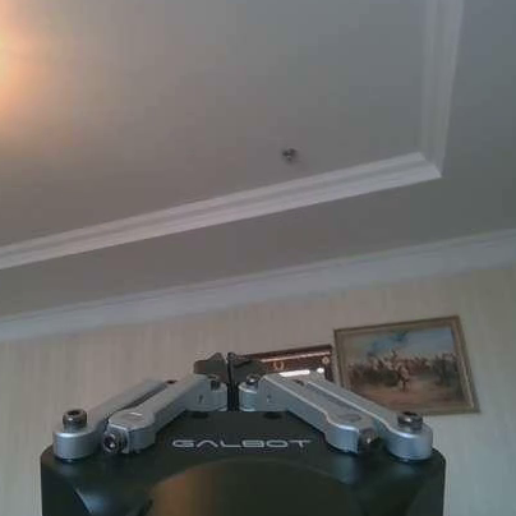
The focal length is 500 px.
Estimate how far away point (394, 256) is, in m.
3.561
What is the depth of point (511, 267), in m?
3.262
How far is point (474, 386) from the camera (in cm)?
309.6
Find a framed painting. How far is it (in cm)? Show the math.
Location: (405, 364)
Edges: (343, 377), (467, 363)
Size in the image = √((467 - 343)² + (377 - 363)²) = 125 px
Real size ≈ 77.6 cm
Distance = focal length · real size / size in the image = 500 · 77.6 / 125 = 310.4 cm
